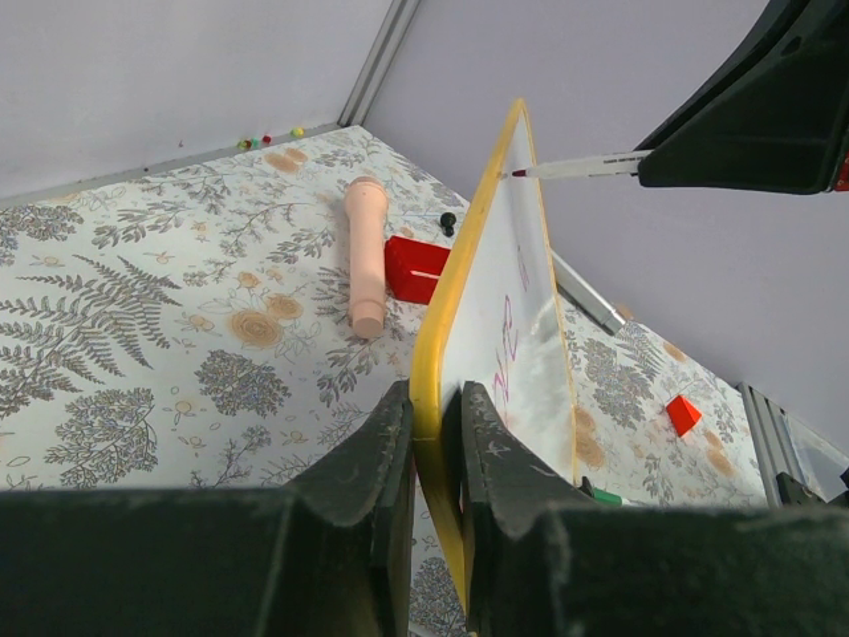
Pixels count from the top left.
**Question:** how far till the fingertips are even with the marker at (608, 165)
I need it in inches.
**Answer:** 6.3

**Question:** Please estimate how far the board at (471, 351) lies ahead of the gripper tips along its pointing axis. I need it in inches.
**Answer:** 0.7

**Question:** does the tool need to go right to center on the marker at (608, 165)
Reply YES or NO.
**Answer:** YES

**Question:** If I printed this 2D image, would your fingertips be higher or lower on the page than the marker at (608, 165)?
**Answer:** lower

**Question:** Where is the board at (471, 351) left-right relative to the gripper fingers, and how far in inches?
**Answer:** right 0.4

